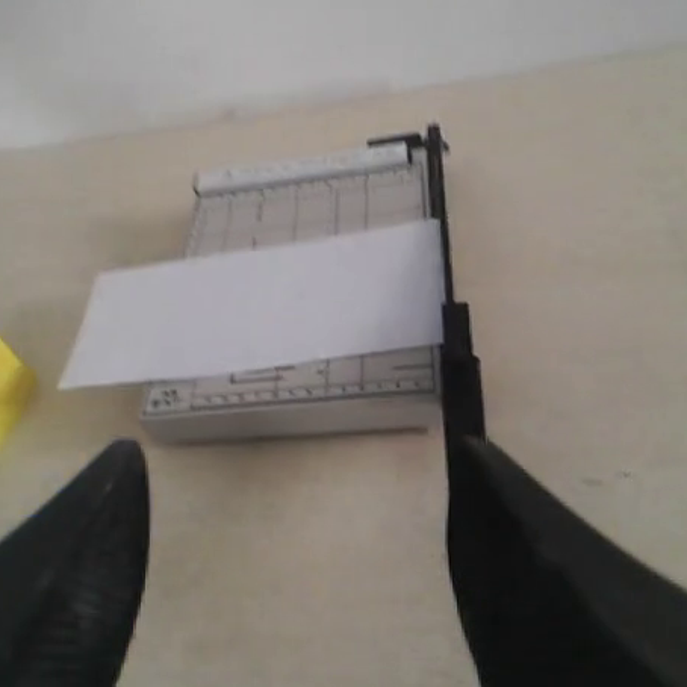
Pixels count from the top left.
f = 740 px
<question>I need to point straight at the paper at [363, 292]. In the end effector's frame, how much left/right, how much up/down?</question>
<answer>1.7 inches to the right, 3.6 inches down</answer>
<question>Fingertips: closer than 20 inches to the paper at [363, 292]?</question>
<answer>Yes</answer>
